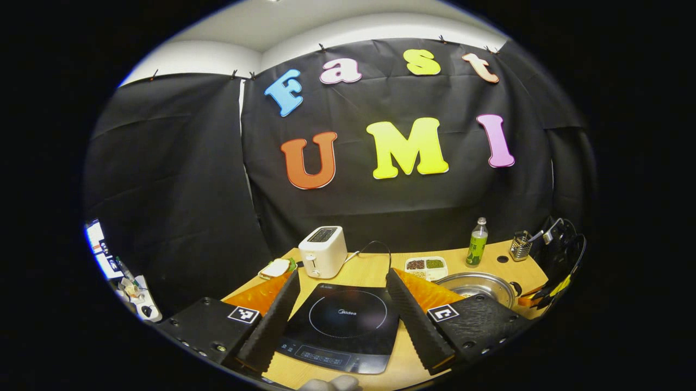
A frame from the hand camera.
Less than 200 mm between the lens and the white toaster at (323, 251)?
no
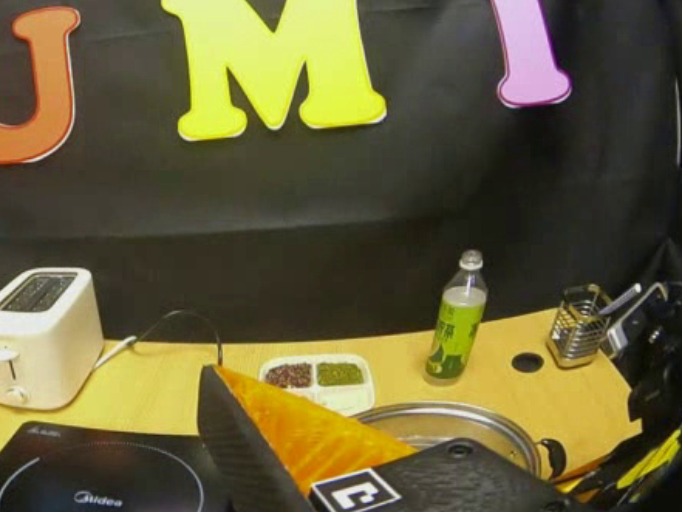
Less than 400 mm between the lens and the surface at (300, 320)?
no
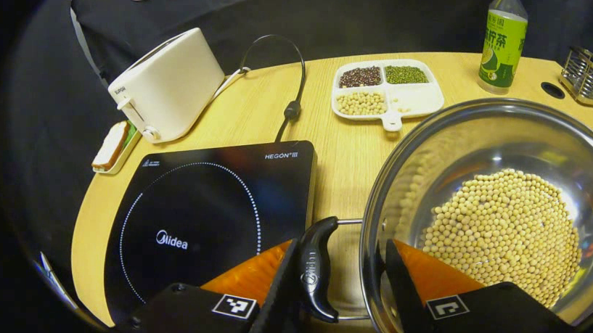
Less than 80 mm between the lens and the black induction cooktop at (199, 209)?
no
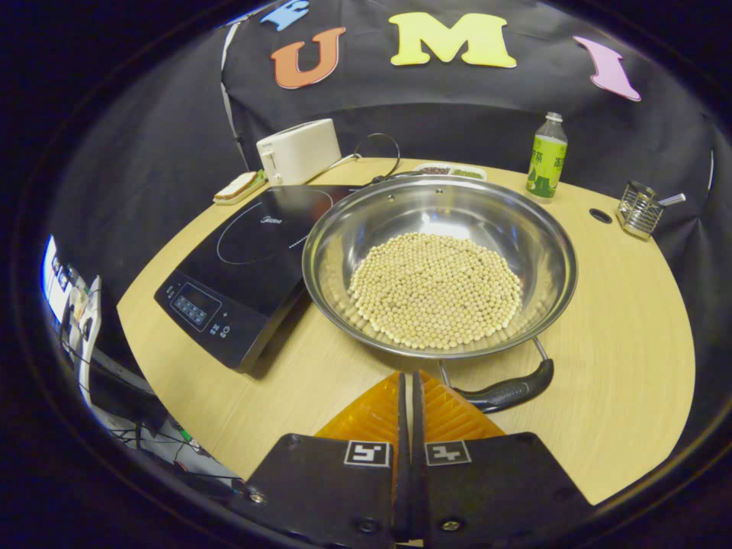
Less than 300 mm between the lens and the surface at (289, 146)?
no
